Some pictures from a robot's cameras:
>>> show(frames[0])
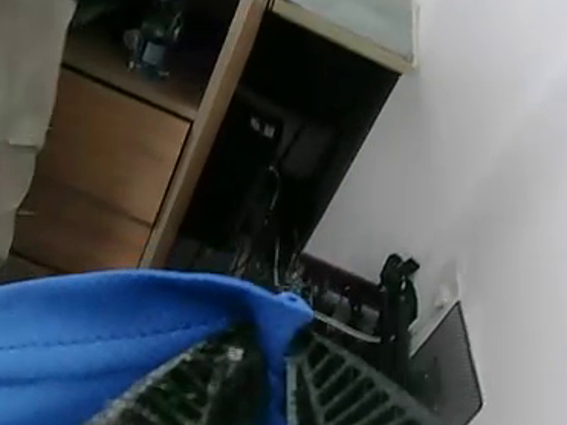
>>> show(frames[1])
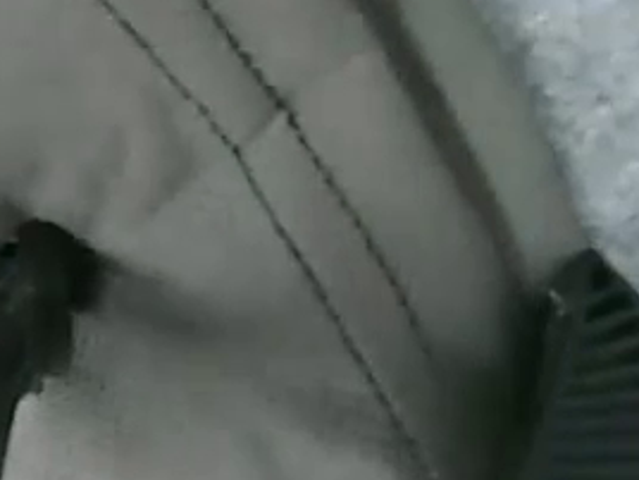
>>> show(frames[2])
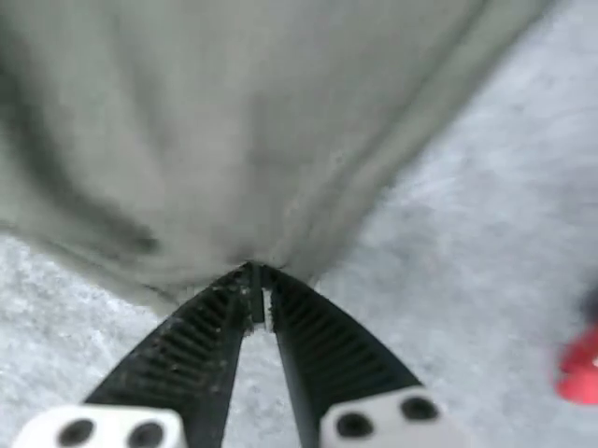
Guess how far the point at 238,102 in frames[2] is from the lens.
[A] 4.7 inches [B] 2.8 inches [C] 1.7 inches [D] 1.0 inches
A
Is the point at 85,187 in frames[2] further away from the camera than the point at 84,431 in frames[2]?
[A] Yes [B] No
A
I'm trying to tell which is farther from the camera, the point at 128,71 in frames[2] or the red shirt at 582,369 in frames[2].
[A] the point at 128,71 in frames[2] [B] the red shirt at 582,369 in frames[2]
B
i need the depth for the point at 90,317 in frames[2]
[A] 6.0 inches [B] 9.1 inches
A
